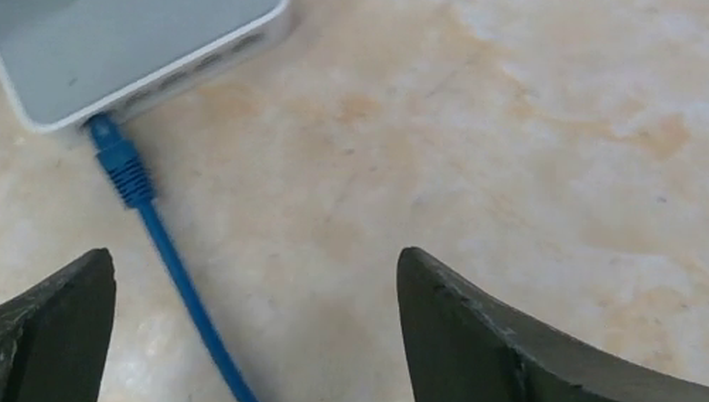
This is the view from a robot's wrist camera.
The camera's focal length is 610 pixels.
What depth would a depth sensor at the camera report for the point at [518, 166]?
About 230 mm from the camera.
Need the farther of the point at [58, 75] and the point at [691, 286] from the camera.
It's the point at [691, 286].
What's the depth of the point at [385, 60] in this frame?
Maybe 232 mm.
Is the distance from the camera to the point at [143, 187] smaller than the distance from the camera to the point at [682, 29]? Reply YES or NO.
YES.
500 mm — is the point at [537, 123] closer than that to the camera? Reply YES or NO.
YES.
how far is the point at [58, 75] from the point at [143, 187] in real life
About 48 mm.
